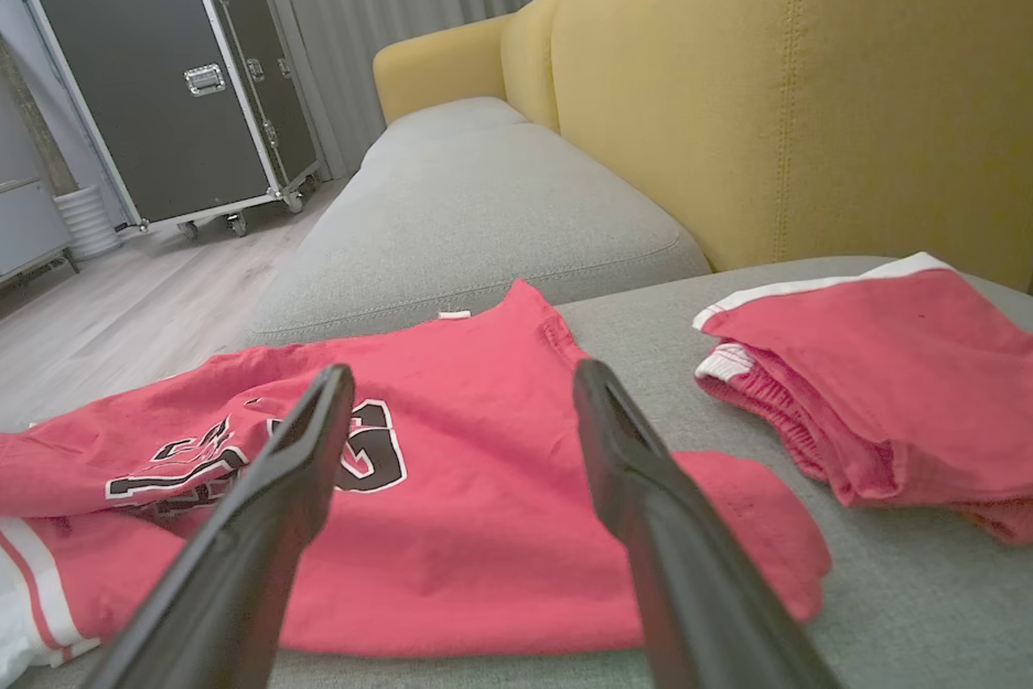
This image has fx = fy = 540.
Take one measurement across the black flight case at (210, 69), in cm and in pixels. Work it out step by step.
Actual span ≈ 104.8 cm
Endpoints: (81, 114), (281, 45)
Apparent span = √((281 - 81)² + (114 - 45)²) = 212 px
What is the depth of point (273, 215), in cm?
291.7
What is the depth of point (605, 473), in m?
0.088
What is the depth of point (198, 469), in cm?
25.3
